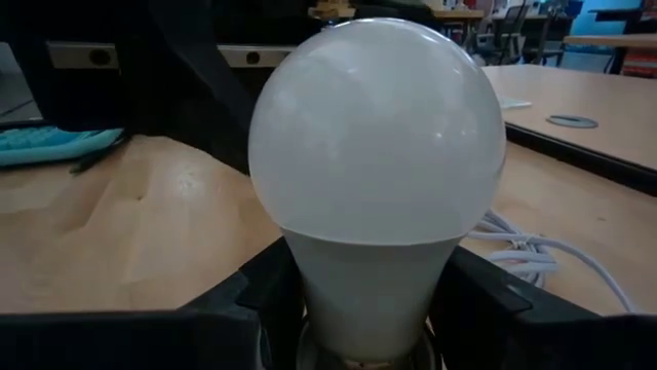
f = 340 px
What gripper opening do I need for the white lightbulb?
2.1 in wide.
